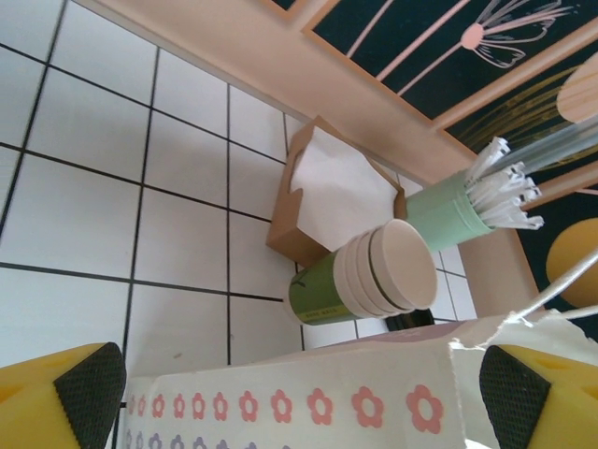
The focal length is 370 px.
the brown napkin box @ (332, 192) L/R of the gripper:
Right
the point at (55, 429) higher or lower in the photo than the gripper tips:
Lower
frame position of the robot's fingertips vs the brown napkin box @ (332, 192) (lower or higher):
Lower
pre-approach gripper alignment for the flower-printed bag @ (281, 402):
Left: 1cm and down: 7cm
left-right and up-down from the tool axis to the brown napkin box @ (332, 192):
Right: 4cm and down: 11cm
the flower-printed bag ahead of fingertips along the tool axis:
4cm
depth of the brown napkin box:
51cm
